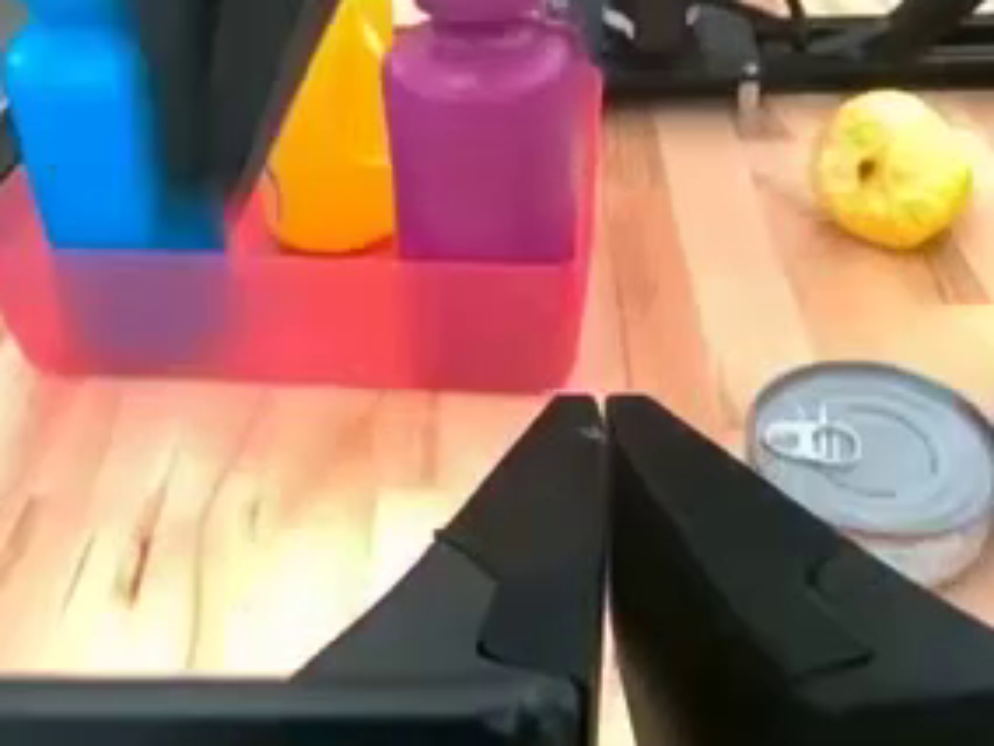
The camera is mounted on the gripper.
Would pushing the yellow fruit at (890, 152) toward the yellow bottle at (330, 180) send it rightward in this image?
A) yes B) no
B
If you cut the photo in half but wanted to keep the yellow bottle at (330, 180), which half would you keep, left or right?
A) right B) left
B
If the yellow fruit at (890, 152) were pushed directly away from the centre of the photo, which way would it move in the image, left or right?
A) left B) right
B
